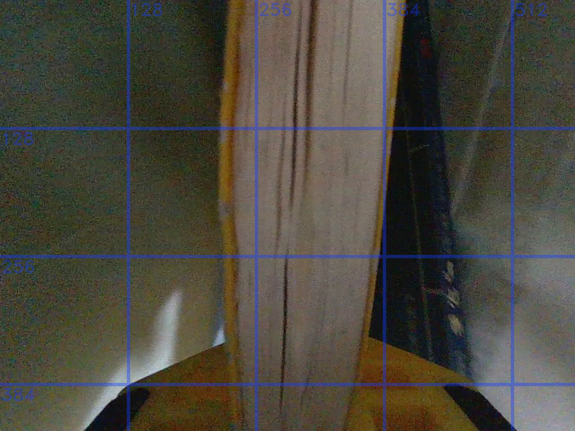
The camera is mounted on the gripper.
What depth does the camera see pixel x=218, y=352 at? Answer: I'd estimate 7.7 cm.
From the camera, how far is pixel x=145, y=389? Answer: That's 6.4 cm.
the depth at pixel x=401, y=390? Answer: About 6.6 cm.
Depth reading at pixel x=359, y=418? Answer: Estimated at 5.5 cm.
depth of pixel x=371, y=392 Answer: I'd estimate 6.2 cm.
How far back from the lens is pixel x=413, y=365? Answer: Pixel x=413, y=365 sits about 7.0 cm away.
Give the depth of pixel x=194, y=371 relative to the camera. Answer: It's 7.0 cm away.
